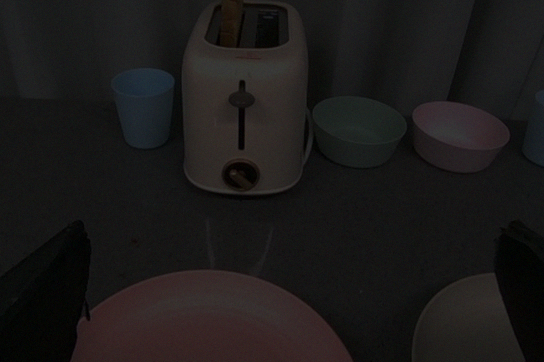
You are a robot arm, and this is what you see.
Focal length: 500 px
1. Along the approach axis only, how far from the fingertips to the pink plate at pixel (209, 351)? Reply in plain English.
Along the gripper's pointing direction, the pink plate at pixel (209, 351) lies ahead of the fingertips by 18.1 centimeters.
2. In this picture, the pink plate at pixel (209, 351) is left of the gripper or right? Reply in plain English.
In this image, the pink plate at pixel (209, 351) sits on the gripper's left.
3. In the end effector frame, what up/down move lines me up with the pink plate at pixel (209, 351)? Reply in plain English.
Relative to where the jaws point in the wrist view, the pink plate at pixel (209, 351) is 28.3 centimeters down.
